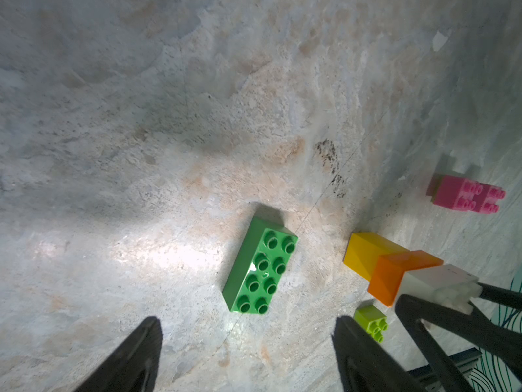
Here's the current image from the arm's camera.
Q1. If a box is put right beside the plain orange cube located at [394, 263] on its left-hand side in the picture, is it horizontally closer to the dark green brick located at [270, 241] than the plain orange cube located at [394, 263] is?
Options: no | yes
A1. yes

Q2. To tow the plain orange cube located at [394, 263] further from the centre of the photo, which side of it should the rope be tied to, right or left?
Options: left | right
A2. right

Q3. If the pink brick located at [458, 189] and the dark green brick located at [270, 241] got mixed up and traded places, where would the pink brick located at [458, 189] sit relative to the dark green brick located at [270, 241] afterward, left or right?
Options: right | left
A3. left

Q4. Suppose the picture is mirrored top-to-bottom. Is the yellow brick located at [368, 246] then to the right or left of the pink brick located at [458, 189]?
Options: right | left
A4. left

